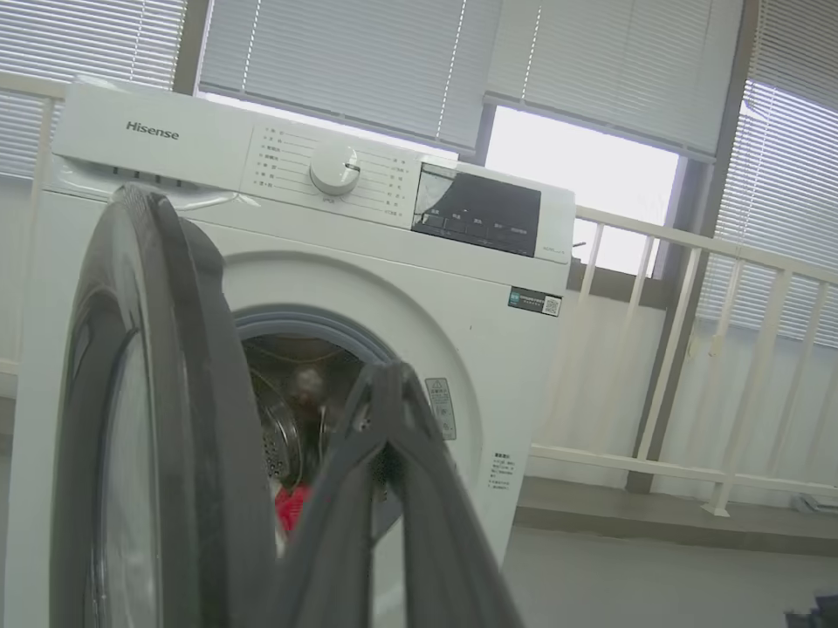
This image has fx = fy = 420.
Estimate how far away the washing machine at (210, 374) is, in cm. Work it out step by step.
True span ≈ 59.1 cm
Opposite edges: (21, 349), (538, 419)
Apparent span = √((538 - 21)² + (419 - 349)²) = 522 px
Depth = focal length · true span / apparent span = 420 · 59.1 / 522 = 47.6 cm
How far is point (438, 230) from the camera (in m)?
0.48
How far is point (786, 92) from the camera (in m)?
1.48
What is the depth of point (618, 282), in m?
1.53
